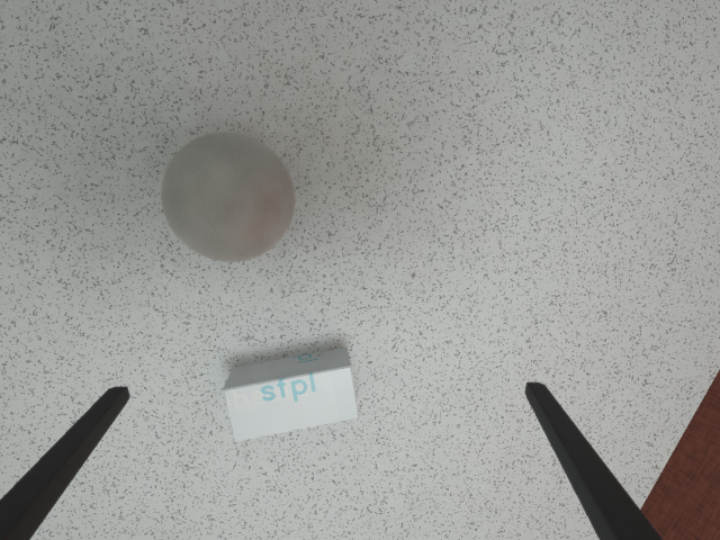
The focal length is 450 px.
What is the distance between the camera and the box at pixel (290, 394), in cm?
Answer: Measured from the camera, the box at pixel (290, 394) is 24 cm away.
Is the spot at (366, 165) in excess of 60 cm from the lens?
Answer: No.
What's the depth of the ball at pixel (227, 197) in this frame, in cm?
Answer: The camera sees the ball at pixel (227, 197) at a depth of 19 cm.
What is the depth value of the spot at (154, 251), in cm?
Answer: The camera sees the spot at (154, 251) at a depth of 25 cm.
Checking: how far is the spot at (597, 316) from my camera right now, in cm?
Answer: The scene depth at the spot at (597, 316) is 29 cm.
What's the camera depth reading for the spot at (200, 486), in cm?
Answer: Seen from the camera, the spot at (200, 486) lies at a depth of 28 cm.
